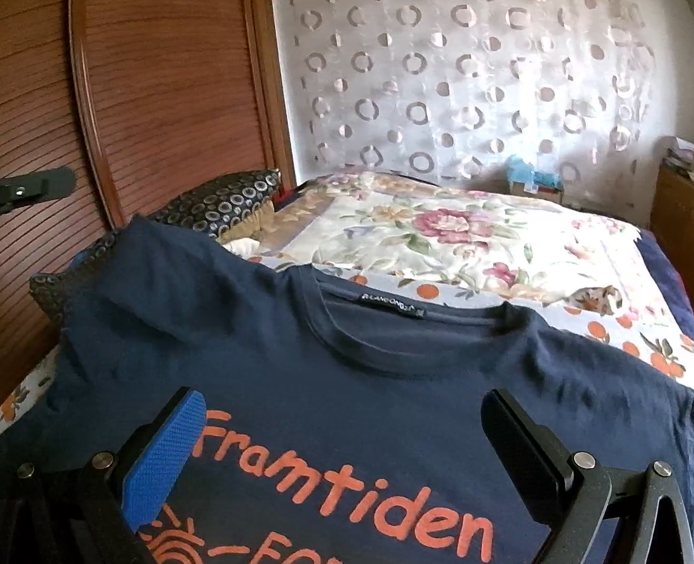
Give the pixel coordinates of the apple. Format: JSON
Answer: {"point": null}
Tell me how far it is between the spot at pixel (399,131) and the wooden wardrobe at (134,95). Answer in mm. Format: JSON
Answer: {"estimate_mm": 1534}
